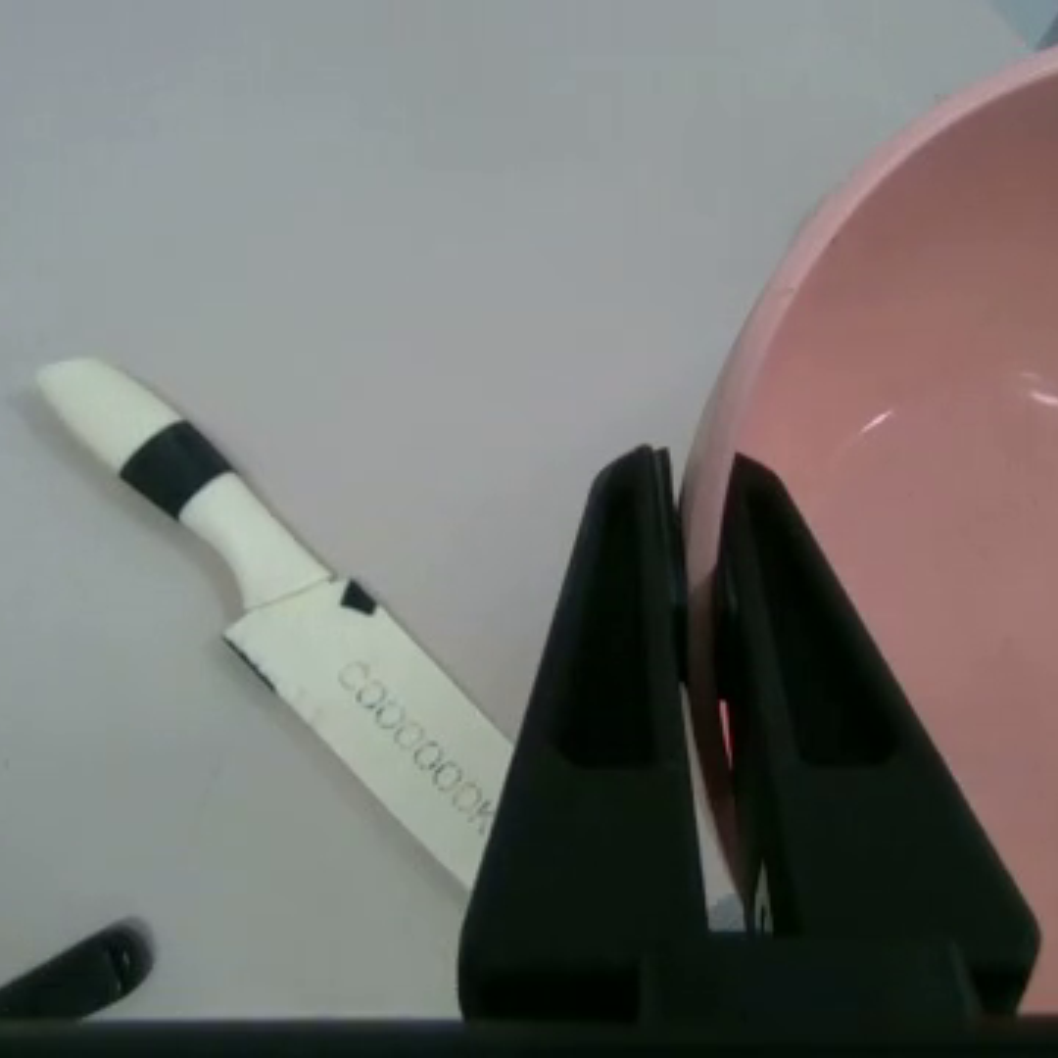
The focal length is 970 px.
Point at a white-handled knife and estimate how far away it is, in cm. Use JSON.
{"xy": [318, 642], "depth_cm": 31.8}
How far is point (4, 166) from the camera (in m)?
0.38
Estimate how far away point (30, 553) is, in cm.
32.0
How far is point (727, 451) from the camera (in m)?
0.11
